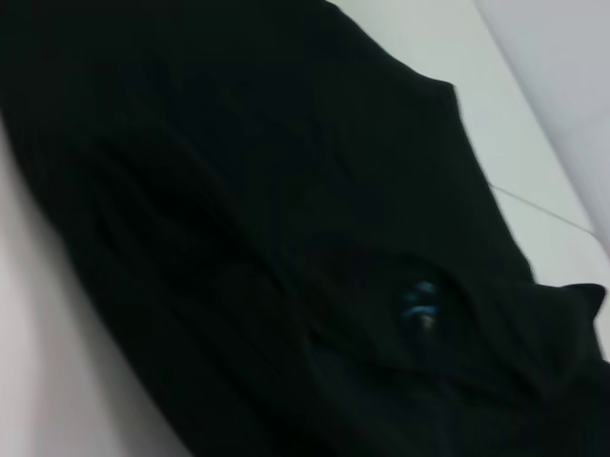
[request] How far into the scene is the point at [15, 421], counting from the camera (inches)? Roughly is fine. Answer in JSON.
[reply] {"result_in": 7}
[request] Quick one: depth of the point at [154, 79] (inches)? Roughly is fine. Answer in JSON.
[reply] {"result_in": 12}
[request] Distance of the point at [418, 39] from the lens (inches)? Roughly is fine. Answer in JSON.
[reply] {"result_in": 27}
[request] How far does the camera sit from the point at [43, 368] (inches)? Roughly is fine. Answer in JSON.
[reply] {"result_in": 7}
[request] Need to know the nearer one: the point at [559, 170] or the point at [50, 214]. Answer in JSON.
[reply] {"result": "point at [50, 214]"}
[request] what is distance of the point at [19, 188] to the camera
(Unit: inches) Roughly is fine. Answer in JSON.
[reply] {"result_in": 8}
